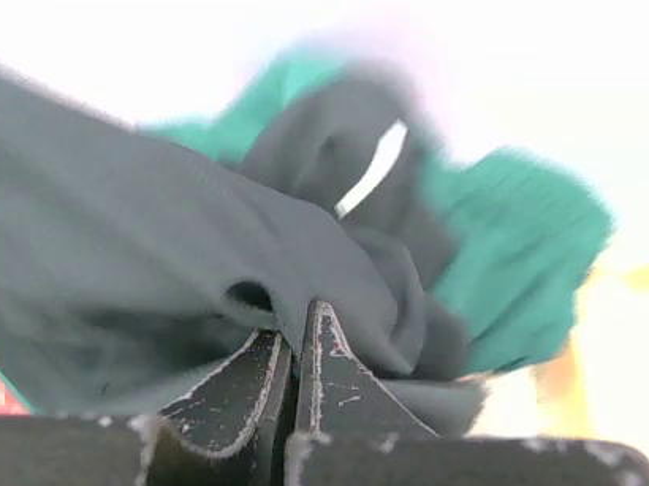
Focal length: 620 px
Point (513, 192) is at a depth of 37.6 cm.
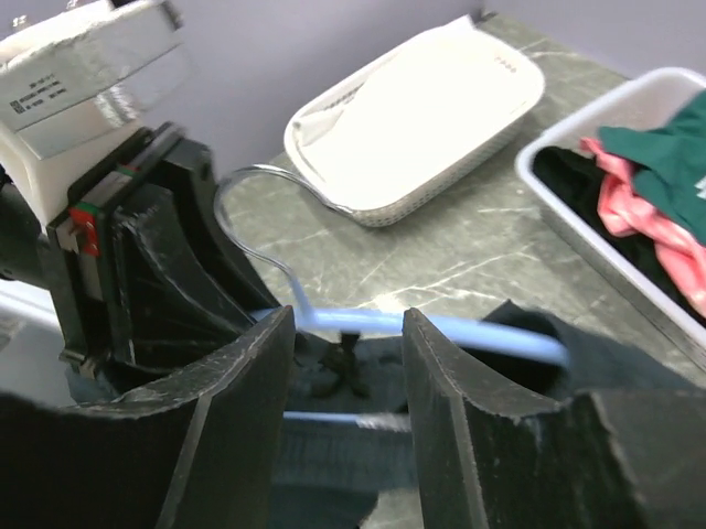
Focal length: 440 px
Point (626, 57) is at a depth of 66.2 cm.
